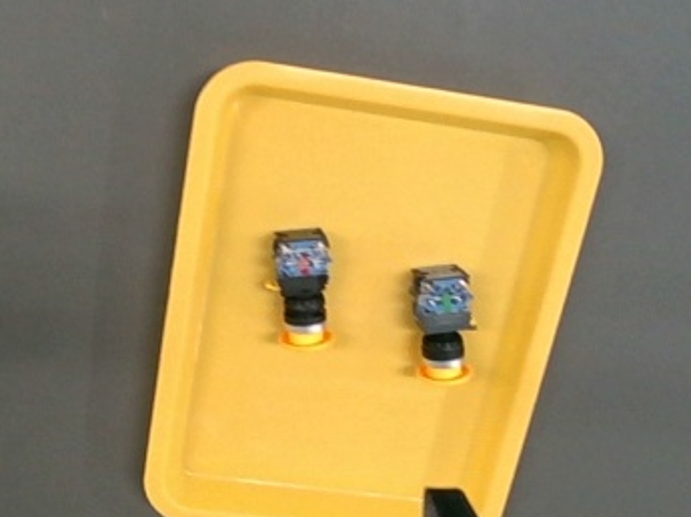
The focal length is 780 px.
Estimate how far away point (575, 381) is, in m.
0.57
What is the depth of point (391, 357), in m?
0.56
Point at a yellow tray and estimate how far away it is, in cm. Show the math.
Pixel: (277, 439)
Edges: (170, 285), (549, 342)
Size in the image = √((549 − 170)² + (342 − 285)²) = 383 px
True size ≈ 26.2 cm
Depth = focal length × true size ÷ size in the image = 780 × 26.2 ÷ 383 = 53.4 cm
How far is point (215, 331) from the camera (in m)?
0.55
